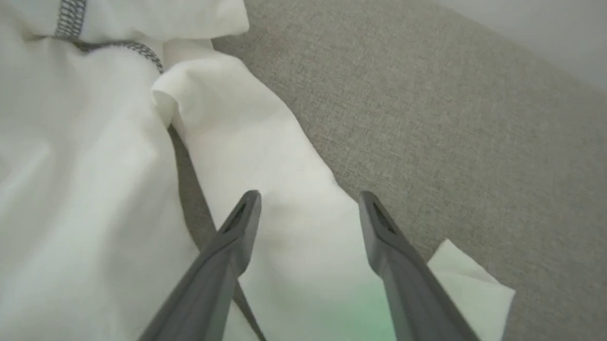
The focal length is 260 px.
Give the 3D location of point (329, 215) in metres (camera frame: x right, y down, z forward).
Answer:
(0.012, 0.021, 0.122)

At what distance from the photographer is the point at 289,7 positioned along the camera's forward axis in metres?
0.179

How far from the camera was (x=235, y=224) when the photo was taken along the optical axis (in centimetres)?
9.1

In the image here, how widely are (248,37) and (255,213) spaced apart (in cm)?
12.2

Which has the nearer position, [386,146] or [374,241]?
[374,241]

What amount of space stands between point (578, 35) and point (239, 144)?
0.388 m

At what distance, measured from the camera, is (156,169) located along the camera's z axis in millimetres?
99

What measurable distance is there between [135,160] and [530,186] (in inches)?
8.72

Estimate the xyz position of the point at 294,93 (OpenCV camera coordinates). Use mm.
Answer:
(-6, -46, 154)

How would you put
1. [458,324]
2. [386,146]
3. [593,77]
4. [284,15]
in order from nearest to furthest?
[458,324]
[386,146]
[284,15]
[593,77]

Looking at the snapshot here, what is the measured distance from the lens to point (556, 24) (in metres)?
0.263

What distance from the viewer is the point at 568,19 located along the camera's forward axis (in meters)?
0.252

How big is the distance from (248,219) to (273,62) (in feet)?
0.354

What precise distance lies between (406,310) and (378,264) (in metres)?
0.020

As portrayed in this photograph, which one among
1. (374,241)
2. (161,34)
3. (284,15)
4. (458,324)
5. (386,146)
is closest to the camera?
(458,324)

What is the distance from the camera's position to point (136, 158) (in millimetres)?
98

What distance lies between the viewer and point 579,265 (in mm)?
149

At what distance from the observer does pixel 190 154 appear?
127 mm

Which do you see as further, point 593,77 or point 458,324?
point 593,77

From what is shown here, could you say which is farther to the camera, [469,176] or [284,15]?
[284,15]

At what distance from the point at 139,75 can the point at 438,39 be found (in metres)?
0.204

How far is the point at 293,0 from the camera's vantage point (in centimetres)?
18.2

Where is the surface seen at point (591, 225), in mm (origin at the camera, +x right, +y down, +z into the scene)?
(195, 37, 161)
